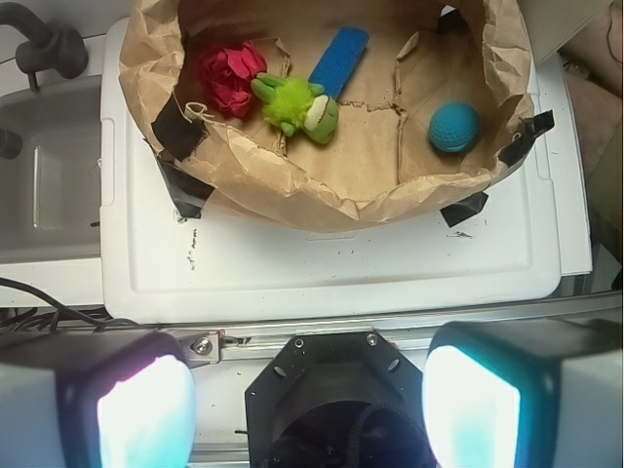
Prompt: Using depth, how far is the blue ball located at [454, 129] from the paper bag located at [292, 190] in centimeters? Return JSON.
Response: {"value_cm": 17.0}

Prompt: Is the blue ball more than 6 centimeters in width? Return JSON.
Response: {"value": false}

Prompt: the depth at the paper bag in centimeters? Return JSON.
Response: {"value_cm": 15.7}

